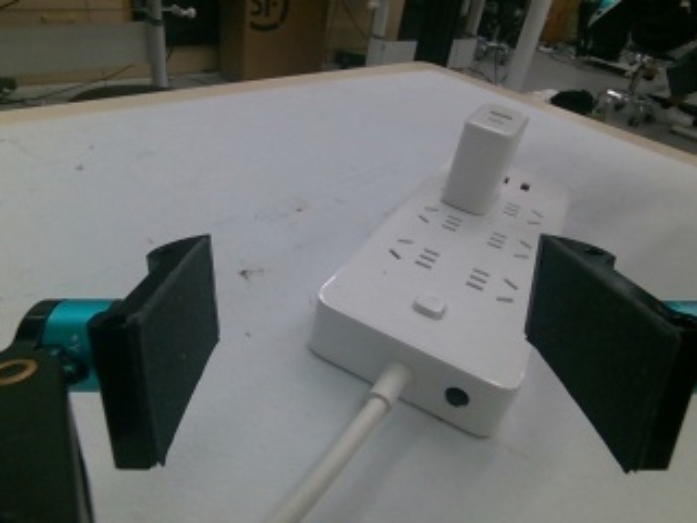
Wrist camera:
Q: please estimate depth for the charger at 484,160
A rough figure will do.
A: Roughly 26 cm.
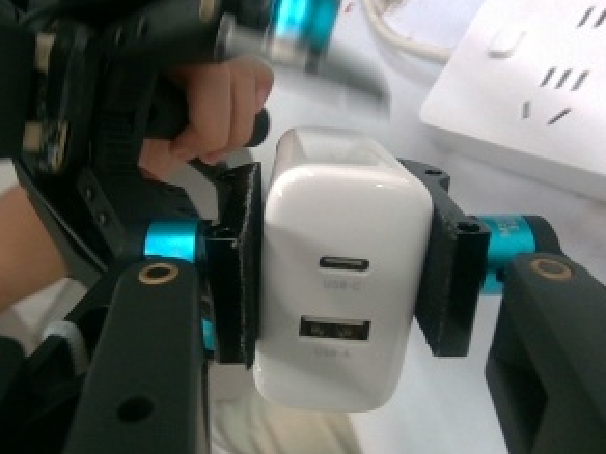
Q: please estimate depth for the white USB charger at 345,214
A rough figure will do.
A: Roughly 9 cm.
